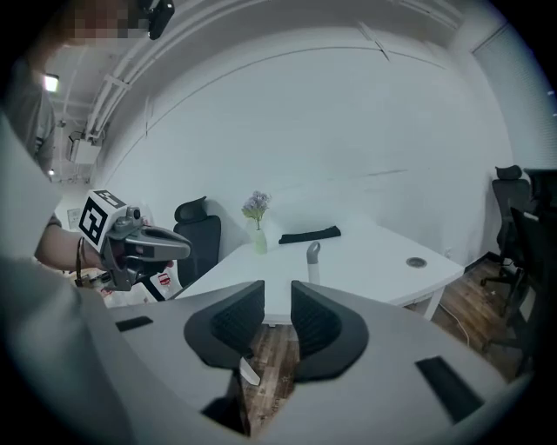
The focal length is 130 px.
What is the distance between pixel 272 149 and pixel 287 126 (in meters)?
0.174

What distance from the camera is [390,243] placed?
1.454 ft

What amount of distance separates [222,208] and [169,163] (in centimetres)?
71.0

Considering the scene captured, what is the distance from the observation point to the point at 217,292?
7.6 centimetres

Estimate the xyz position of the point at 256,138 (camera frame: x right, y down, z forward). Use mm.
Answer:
(-147, -519, 749)

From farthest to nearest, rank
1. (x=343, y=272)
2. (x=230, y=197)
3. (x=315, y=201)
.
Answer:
(x=230, y=197)
(x=315, y=201)
(x=343, y=272)

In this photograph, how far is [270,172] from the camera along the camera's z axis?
0.776m

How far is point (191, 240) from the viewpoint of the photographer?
84.5 cm

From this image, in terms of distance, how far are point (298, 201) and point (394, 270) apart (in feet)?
1.948

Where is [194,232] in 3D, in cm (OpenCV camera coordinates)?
(-60.6, 8.7, 84.0)

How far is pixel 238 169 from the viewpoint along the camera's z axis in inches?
31.85

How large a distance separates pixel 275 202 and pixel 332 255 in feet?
1.521

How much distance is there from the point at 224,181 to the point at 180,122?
76.2 centimetres

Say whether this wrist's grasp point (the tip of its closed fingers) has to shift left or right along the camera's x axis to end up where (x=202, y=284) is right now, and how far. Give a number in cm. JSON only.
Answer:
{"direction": "left", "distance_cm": 28.2}

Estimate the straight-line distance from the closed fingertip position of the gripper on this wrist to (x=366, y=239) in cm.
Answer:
60.8

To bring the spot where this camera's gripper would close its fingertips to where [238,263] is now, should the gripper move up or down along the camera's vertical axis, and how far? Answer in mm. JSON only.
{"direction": "down", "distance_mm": 147}

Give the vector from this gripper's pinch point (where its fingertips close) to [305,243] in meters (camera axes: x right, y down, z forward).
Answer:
(0.144, 0.070, 0.564)

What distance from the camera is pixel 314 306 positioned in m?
0.076

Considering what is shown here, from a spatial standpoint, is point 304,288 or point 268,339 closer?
point 304,288

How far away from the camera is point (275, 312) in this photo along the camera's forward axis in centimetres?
26.4

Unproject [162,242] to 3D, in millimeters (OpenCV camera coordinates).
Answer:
(-180, 34, 162)

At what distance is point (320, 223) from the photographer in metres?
0.779

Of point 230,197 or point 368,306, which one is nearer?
point 368,306

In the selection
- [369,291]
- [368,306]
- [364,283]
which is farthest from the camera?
[364,283]

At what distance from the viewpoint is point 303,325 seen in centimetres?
8.6

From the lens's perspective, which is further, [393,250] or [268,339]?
[268,339]

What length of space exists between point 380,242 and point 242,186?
0.823 meters
